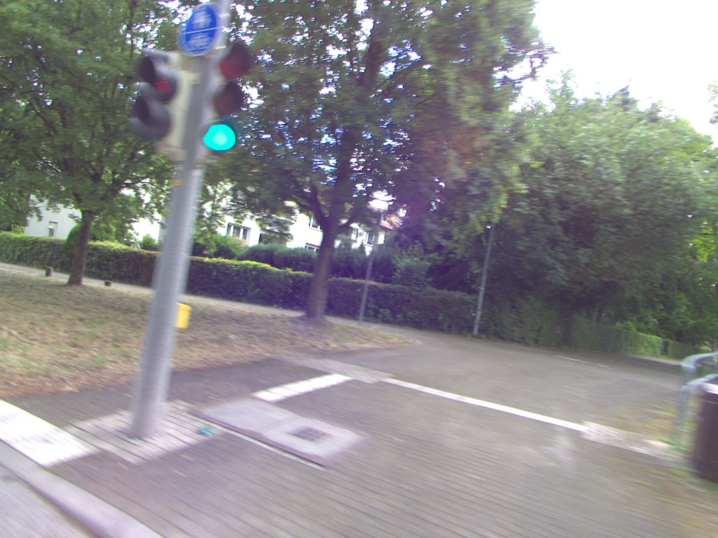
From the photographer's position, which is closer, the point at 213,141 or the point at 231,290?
the point at 213,141

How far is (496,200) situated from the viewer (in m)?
9.10

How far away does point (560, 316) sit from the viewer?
1910cm

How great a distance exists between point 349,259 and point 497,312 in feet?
19.5

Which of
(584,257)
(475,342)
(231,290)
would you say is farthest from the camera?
(231,290)

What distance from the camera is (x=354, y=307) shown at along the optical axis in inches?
666

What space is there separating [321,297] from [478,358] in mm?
3984

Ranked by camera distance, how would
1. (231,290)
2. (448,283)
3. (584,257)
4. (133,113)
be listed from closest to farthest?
(133,113), (584,257), (231,290), (448,283)

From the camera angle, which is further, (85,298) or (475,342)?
(475,342)

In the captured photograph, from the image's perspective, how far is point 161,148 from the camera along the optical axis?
11.9 ft

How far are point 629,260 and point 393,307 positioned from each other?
943 centimetres

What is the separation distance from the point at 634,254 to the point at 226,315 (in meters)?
17.5

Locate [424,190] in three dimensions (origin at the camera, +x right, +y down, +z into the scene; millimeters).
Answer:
(1213, -1408, 8366)

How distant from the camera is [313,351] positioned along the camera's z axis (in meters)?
8.30

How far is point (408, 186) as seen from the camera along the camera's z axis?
882 cm

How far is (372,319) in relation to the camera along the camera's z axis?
54.3ft

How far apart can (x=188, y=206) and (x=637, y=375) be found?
40.7ft

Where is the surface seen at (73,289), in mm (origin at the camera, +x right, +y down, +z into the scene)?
(-7391, 515, 11081)

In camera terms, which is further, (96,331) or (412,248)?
(412,248)

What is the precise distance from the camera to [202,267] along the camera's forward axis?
59.5 ft

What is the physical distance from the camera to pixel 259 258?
19041 mm

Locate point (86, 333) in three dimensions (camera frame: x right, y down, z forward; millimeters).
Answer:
(-4158, 947, 6526)

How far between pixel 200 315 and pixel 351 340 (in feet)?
11.2
